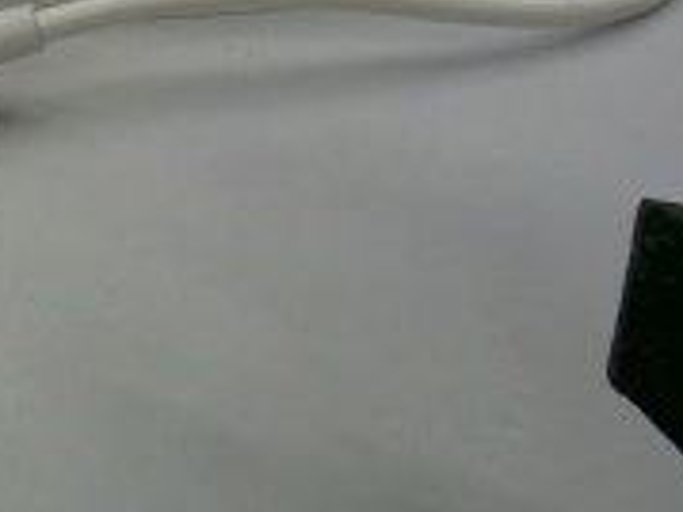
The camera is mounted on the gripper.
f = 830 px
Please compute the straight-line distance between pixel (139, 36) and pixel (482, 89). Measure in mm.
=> About 82 mm.
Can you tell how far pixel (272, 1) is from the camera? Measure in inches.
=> About 6.9 in.
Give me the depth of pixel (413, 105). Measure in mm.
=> About 189 mm.
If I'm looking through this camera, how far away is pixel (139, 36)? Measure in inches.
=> About 7.8 in.
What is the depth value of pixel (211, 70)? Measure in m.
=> About 0.192 m.
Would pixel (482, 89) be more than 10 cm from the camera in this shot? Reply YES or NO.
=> YES.
